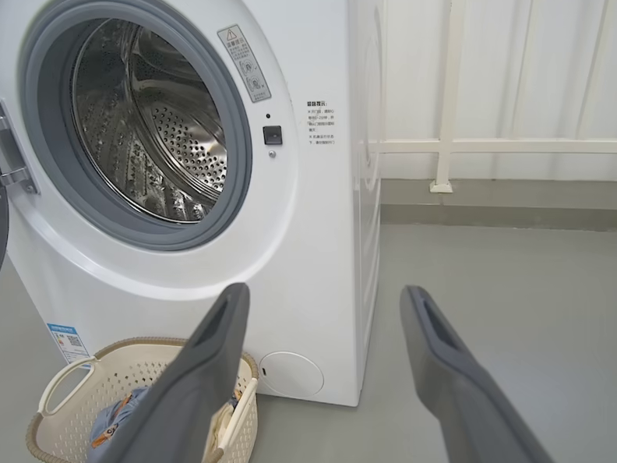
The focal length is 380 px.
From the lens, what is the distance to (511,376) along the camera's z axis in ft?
2.120

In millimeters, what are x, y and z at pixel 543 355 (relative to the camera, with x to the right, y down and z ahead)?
(422, 222, 684)

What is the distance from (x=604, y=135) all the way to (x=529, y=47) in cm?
33.9

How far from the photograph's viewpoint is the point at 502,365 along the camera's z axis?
67.2 cm

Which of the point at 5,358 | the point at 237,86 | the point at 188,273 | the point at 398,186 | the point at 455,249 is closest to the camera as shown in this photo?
the point at 237,86

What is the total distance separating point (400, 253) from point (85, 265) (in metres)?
0.748

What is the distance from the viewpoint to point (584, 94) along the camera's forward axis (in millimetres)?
1039

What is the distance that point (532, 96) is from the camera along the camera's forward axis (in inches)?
42.36

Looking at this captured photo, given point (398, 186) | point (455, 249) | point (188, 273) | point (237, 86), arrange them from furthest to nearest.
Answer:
point (398, 186) > point (455, 249) > point (188, 273) > point (237, 86)

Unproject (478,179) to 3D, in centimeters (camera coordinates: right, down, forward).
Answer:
(56.4, -17.3, 127.4)

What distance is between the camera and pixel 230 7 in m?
0.384

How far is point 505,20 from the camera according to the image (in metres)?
1.011

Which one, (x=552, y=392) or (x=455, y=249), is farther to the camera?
(x=455, y=249)

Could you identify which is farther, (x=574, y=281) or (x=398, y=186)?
(x=398, y=186)

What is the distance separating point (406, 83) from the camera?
112.7 cm

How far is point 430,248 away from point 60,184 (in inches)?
34.12

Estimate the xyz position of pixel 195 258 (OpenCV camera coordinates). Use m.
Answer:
(-0.162, 0.038, 0.555)

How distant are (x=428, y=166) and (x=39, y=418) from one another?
1135 millimetres

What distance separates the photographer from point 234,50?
40.6 cm

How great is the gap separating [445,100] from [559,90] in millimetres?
316

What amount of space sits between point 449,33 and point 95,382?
3.626 feet

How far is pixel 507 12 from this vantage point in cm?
100.2

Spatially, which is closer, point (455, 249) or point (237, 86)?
point (237, 86)
